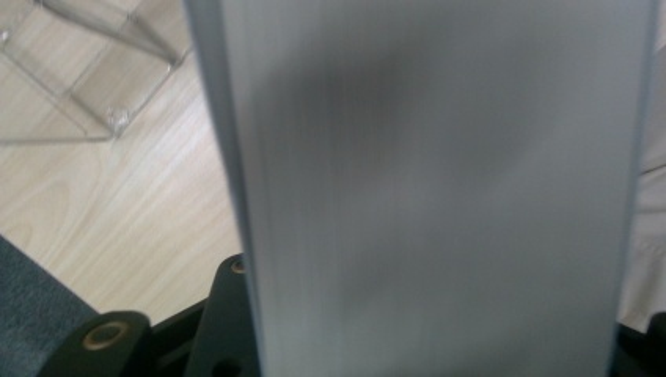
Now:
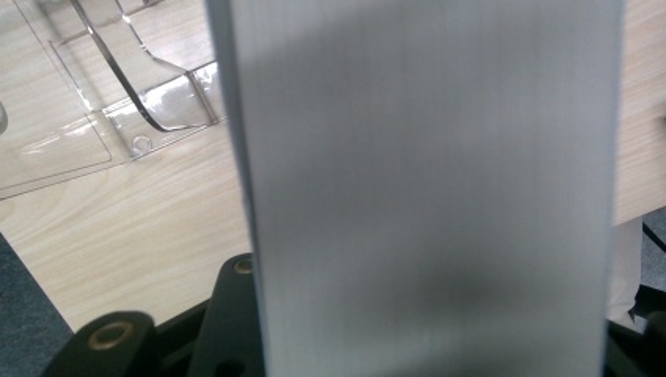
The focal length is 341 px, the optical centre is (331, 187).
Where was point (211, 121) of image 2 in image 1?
[173, 62]
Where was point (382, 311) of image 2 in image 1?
out of view
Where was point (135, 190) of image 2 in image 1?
[133, 167]
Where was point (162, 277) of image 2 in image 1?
[195, 251]
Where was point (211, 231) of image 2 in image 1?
[224, 182]
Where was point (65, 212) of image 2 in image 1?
[78, 216]
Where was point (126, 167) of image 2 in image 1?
[113, 147]
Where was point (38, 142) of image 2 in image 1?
[27, 152]
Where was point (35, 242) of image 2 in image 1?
[65, 256]
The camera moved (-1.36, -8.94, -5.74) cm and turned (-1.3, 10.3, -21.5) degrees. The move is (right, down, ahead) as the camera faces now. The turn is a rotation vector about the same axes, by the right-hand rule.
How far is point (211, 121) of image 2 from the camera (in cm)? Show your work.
Match in image 1: (173, 62)
Lens distortion: small
Corrected for the turn = (173, 62) rotated by (1.3, -10.3, 21.5) degrees = (158, -26)
Disparity in y = -26 − 121 = -147 px
Pixels from centre = -26 − 187 = -213 px
Depth = (focal length × move down − pixels from centre × move ahead) ÷ disparity = (341 × (-8.94) − (-213) × (-5.74)) ÷ (-147) = (-3048.54 − 1222.62) ÷ (-147) = -4271.16 ÷ (-147) = 29.1 cm
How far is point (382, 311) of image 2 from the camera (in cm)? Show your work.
Match in image 1: out of view, so can't triangulate
Depth by eye ≈ 5.6 cm
